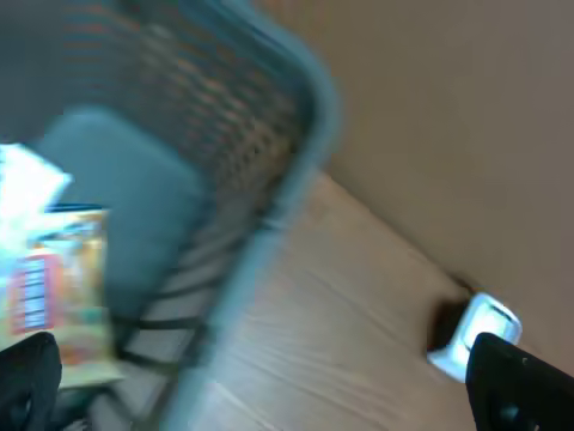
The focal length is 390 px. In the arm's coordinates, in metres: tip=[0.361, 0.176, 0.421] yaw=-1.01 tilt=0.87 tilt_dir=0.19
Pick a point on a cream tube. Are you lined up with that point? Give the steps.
Cream tube: pixel (30, 183)
Spot straight below the gripper: (117, 351)
Offset right in the image ≈ -0.115 m
Offset up in the image ≈ 0.174 m
Image right, in the arm's axes = (cos(yaw), sin(yaw)) = (cos(-1.01), sin(-1.01)) = (0.532, -0.847)
Image up, in the arm's axes = (-sin(yaw), cos(yaw)) = (0.847, 0.532)
Move = offset right × image right + offset up × image up = -0.115 × (0.532, -0.847) + 0.174 × (0.847, 0.532) = (0.086, 0.190) m
Target = tip + move = (0.361, 0.176) + (0.086, 0.190) = (0.447, 0.366) m
Length of the move = √(0.086² + 0.190²) = 0.209 m
Lined up (within 0.02 m)? 0.209 ≥ 0.02, so no
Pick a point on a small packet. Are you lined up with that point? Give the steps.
Small packet: pixel (52, 301)
Spot straight below the gripper: (117, 351)
Offset right in the image ≈ -0.075 m
Offset up in the image ≈ 0.050 m
Image right, in the arm's axes = (cos(yaw), sin(yaw)) = (cos(-1.01), sin(-1.01)) = (0.532, -0.847)
Image up, in the arm's axes = (-sin(yaw), cos(yaw)) = (0.847, 0.532)
Move = offset right × image right + offset up × image up = -0.075 × (0.532, -0.847) + 0.050 × (0.847, 0.532) = (0.002, 0.090) m
Target = tip + move = (0.361, 0.176) + (0.002, 0.090) = (0.363, 0.266) m
Length of the move = √(0.002² + 0.090²) = 0.090 m
Lined up (within 0.02 m)? 0.090 ≥ 0.02, so no
